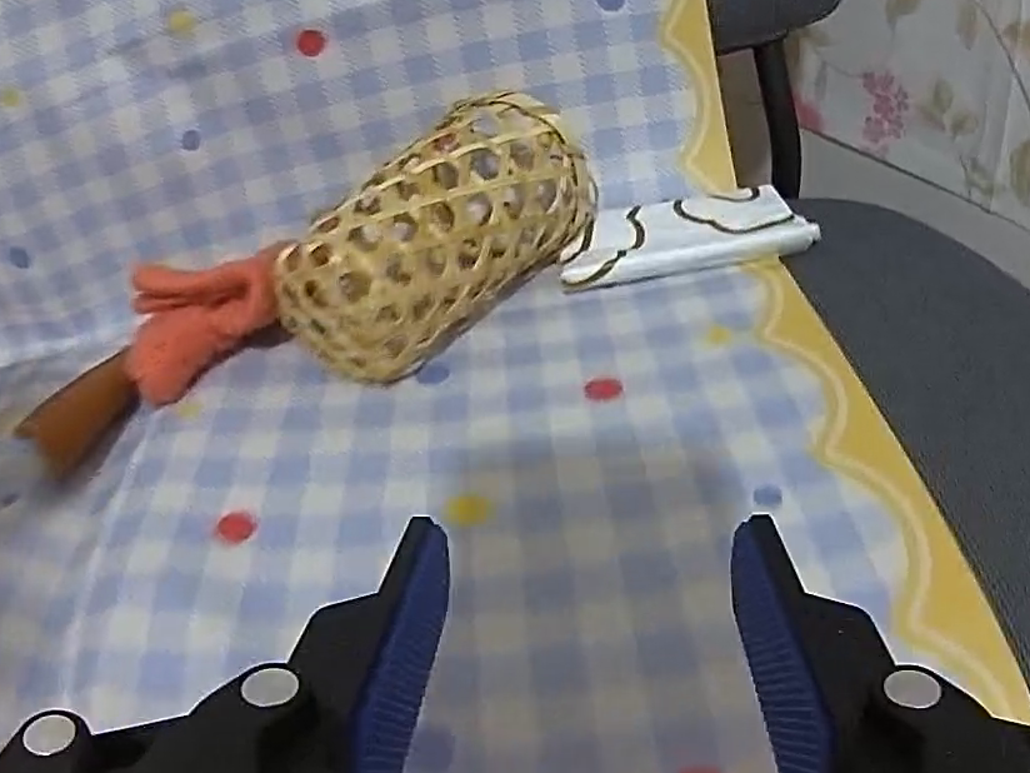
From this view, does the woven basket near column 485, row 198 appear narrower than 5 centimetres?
No.
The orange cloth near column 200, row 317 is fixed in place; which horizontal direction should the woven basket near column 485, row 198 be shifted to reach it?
Left.
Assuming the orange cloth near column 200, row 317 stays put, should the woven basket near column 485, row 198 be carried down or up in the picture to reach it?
Down.
